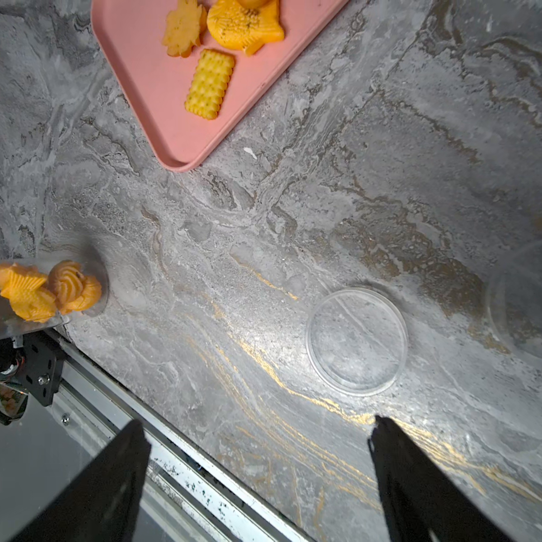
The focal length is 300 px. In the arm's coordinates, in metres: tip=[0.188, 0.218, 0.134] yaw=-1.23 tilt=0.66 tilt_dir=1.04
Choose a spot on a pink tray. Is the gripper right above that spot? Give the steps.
Pink tray: pixel (153, 76)
Spot straight below the gripper: (347, 349)
Offset right in the image ≈ -0.176 m
Offset up in the image ≈ 0.222 m
Image right, in the arm's axes = (cos(yaw), sin(yaw)) = (cos(-1.23), sin(-1.23)) = (0.334, -0.942)
Image up, in the arm's axes = (-sin(yaw), cos(yaw)) = (0.942, 0.334)
Move = offset right × image right + offset up × image up = -0.176 × (0.334, -0.942) + 0.222 × (0.942, 0.334) = (0.150, 0.240) m
Goal = tip + move = (0.188, 0.218) + (0.150, 0.240) = (0.338, 0.458) m
Distance to move = √(0.150² + 0.240²) = 0.283 m
Lined up (within 0.02 m)? 0.283 ≥ 0.02, so no
